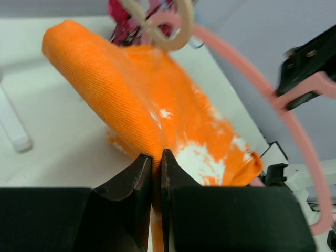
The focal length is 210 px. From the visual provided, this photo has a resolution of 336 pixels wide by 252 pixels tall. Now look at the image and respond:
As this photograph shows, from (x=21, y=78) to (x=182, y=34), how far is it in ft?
1.358

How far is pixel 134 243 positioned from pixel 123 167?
44.1 centimetres

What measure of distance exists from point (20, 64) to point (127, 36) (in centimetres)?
26.2

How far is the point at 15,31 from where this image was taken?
504 millimetres

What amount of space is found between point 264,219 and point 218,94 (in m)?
0.829

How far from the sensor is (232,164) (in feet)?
0.880

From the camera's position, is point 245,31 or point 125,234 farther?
point 245,31

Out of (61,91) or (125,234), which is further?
(61,91)

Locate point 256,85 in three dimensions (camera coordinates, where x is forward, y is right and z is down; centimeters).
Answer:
(27.4, 12.2, -5.9)

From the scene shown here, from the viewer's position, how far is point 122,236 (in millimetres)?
64

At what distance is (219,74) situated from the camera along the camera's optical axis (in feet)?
2.874

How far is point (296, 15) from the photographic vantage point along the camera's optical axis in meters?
0.692

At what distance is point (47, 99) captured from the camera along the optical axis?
48.1 cm

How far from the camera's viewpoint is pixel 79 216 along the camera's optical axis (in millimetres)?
38

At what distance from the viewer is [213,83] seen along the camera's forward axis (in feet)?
2.738

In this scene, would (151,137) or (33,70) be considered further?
(33,70)

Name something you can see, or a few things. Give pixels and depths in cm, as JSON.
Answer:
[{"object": "trousers", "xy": [132, 100], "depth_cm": 12.7}]

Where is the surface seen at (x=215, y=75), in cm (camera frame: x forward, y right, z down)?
(86.0, 20.9, -22.5)
